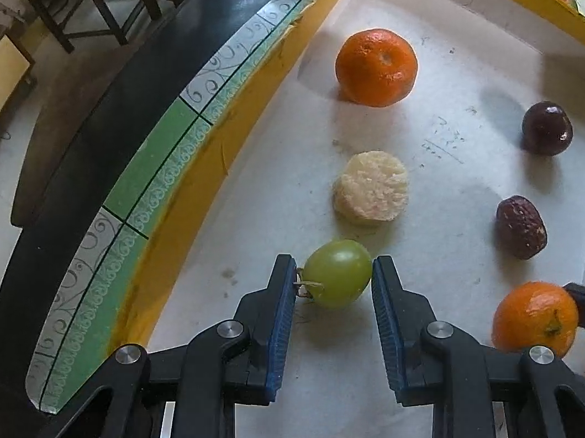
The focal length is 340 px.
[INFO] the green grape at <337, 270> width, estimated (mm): 26
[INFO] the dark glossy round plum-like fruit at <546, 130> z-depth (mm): 147
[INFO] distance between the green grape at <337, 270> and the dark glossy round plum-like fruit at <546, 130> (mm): 126
